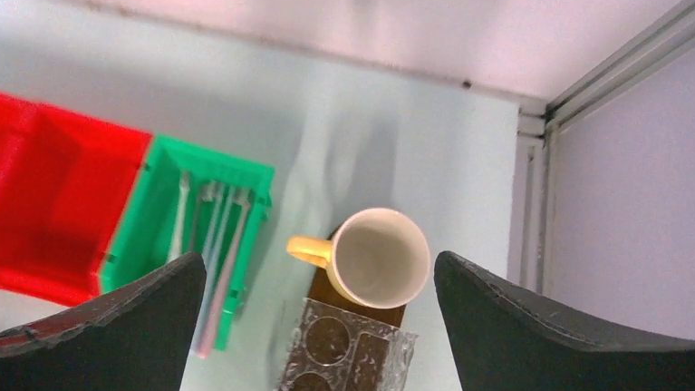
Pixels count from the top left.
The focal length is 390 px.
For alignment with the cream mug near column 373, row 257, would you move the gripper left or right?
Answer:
Right
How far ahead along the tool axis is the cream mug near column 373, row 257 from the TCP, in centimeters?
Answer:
13.5 centimeters
